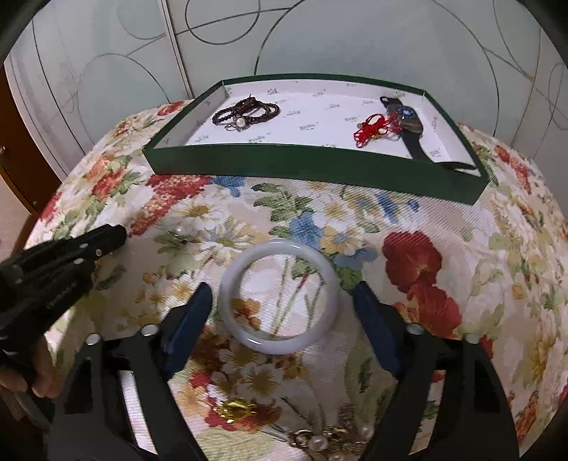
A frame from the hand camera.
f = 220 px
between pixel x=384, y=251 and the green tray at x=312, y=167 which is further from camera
the green tray at x=312, y=167

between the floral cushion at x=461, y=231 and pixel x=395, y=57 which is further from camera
pixel x=395, y=57

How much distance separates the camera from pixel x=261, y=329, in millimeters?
112 millimeters

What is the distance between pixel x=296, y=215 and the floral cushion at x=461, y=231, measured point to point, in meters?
0.137 meters

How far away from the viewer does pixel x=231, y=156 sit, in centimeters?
16.6 centimeters

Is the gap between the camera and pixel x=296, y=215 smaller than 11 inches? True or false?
true

